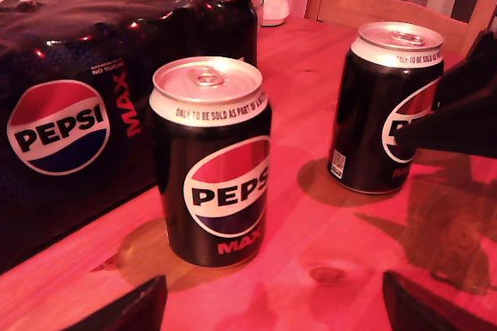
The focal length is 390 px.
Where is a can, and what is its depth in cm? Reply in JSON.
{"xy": [394, 61], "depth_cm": 24.4}
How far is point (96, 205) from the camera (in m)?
0.271
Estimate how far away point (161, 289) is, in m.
0.127
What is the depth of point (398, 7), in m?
0.681
